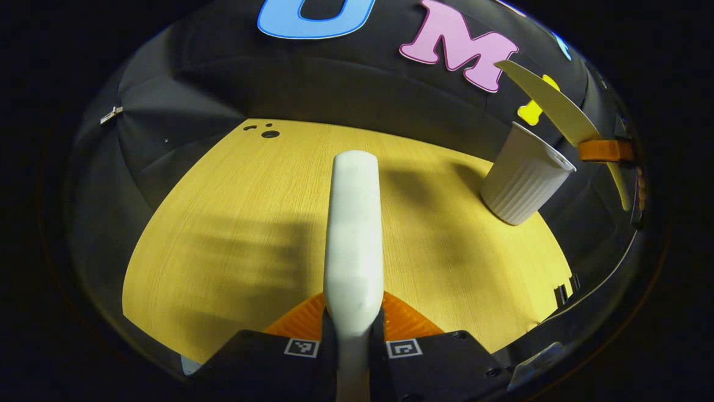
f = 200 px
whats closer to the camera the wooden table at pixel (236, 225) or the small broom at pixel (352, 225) The small broom.
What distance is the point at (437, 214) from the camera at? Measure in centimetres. 36.0 centimetres.
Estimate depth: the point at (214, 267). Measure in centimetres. 19.3 centimetres.
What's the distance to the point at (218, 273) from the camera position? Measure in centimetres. 18.9 centimetres.
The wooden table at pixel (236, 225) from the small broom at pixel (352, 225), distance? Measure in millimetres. 223 millimetres.
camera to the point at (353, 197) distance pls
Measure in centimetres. 13.2 centimetres.
